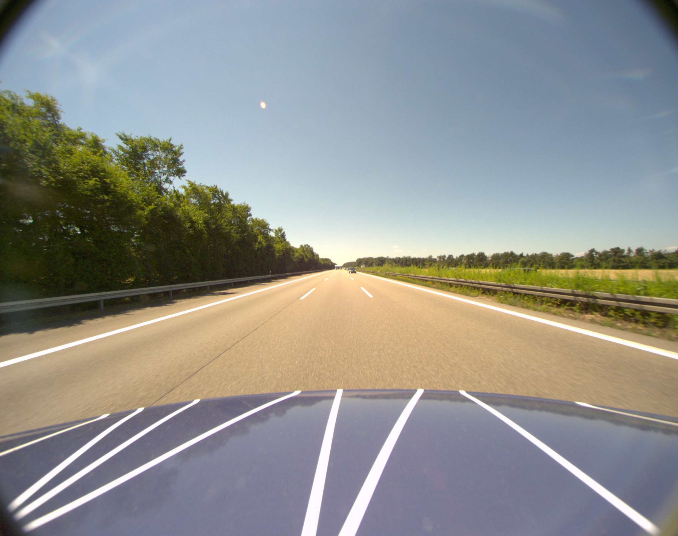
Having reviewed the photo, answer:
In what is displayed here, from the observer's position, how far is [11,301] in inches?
336

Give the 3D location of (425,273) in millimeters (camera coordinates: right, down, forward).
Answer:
(7215, 260, 20179)

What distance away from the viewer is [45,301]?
938 cm

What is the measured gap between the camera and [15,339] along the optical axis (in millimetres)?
6312

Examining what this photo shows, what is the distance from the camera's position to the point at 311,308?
9.74m

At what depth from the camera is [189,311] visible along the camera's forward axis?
9.83 m

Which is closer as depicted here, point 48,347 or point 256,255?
point 48,347

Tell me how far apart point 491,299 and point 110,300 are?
16.5 metres

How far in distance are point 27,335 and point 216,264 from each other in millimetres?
16733

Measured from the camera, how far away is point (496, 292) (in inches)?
400

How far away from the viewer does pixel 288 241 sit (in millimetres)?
61445

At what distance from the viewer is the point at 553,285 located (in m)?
7.62

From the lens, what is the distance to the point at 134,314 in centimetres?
947

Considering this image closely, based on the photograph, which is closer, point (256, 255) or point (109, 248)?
point (109, 248)

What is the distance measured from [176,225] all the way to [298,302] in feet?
37.6

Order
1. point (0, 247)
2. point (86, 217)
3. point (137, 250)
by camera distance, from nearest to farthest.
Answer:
point (0, 247) < point (86, 217) < point (137, 250)

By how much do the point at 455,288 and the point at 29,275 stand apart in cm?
1929

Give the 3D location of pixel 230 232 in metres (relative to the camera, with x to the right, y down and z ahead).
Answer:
(-11.62, -4.00, 25.14)

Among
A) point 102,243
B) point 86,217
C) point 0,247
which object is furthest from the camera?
point 102,243

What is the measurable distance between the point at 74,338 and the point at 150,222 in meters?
10.6

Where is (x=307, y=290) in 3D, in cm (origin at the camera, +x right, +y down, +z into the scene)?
(-243, 146, 1743)

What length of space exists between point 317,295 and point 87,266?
1176 cm

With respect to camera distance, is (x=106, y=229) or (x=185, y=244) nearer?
(x=106, y=229)
